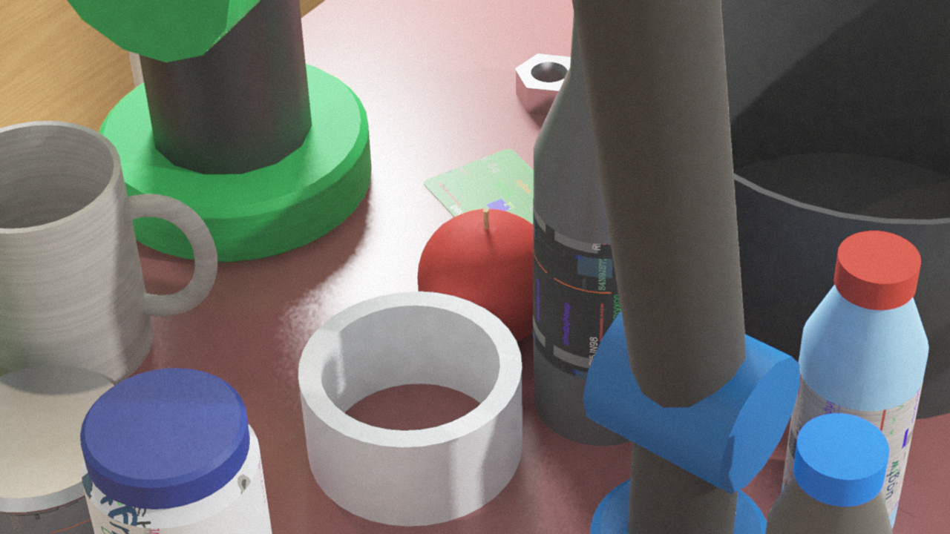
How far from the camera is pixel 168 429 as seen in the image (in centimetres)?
62.0

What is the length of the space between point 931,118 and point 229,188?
0.35 m

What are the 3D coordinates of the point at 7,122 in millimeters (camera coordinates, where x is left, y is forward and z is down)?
(612, 2314, -190)

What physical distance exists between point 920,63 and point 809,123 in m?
0.07

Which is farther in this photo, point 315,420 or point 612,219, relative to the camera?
point 315,420

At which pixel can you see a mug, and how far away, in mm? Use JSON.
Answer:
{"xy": [81, 255], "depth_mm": 754}

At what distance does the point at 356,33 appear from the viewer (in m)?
1.02

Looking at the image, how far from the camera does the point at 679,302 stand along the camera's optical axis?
0.57 metres

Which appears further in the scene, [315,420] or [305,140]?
[305,140]

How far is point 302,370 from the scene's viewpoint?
0.74m

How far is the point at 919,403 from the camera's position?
0.77 meters

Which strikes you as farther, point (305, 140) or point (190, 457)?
point (305, 140)

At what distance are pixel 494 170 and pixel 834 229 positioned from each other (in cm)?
25.2

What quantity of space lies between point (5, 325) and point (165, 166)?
13.7cm

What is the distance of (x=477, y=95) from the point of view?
974 mm

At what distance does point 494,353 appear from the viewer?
2.483 ft

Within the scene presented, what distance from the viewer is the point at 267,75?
0.84 m

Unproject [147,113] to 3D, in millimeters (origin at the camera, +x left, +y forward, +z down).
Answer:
(168, 909, -79)
